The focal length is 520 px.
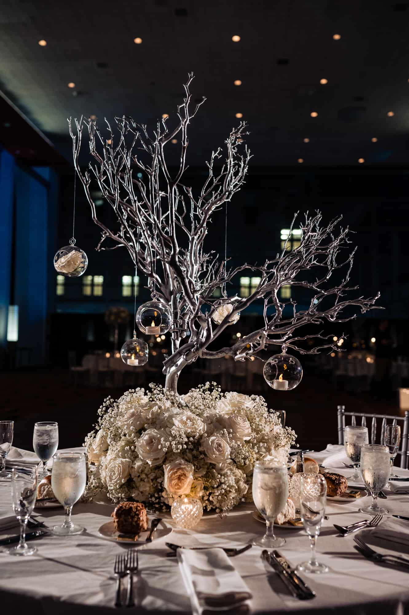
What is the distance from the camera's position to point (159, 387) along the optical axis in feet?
6.22

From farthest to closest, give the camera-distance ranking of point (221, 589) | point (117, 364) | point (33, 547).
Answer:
point (117, 364) → point (33, 547) → point (221, 589)

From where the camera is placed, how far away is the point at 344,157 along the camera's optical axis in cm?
1141

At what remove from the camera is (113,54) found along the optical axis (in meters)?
6.99

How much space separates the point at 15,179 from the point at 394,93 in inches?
344

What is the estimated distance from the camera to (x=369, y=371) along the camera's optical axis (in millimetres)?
11047

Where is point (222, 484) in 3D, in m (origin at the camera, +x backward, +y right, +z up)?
(-1.55, 0.05, -0.53)

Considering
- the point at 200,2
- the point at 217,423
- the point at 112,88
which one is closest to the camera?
the point at 217,423

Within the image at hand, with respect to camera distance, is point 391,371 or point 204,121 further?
point 391,371

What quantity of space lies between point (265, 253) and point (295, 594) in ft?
39.0

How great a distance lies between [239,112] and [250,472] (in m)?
8.00

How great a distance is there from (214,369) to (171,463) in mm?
9422

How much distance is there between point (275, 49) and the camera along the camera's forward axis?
6.77 metres

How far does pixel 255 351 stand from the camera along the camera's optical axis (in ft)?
6.53

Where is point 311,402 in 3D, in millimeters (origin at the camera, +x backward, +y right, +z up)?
(-9594, 1989, -1775)

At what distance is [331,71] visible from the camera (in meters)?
7.29

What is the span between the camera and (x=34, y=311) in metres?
12.8

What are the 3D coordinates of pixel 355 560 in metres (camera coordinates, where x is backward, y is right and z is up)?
(-1.28, 0.37, -0.63)

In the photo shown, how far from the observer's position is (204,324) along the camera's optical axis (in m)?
1.95

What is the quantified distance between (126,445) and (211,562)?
0.56m

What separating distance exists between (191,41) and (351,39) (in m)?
2.02

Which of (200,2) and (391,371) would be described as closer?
(200,2)
